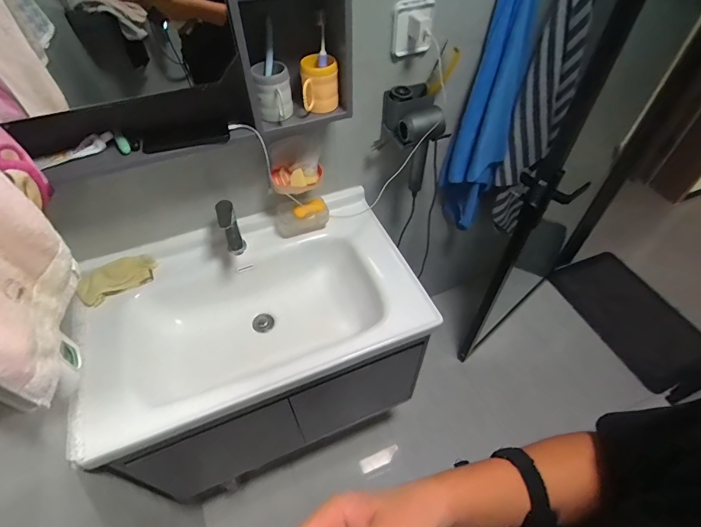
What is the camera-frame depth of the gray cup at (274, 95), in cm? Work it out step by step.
Edges: (264, 61), (277, 123)
Physical size across the view ≈ 13.1 cm
Apparent size = √((277 − 264)² + (123 − 61)²) = 63 px
Focal length ≈ 380 px
Depth = focal length × physical size ÷ apparent size = 380 × 13.1 ÷ 63 = 79.0 cm
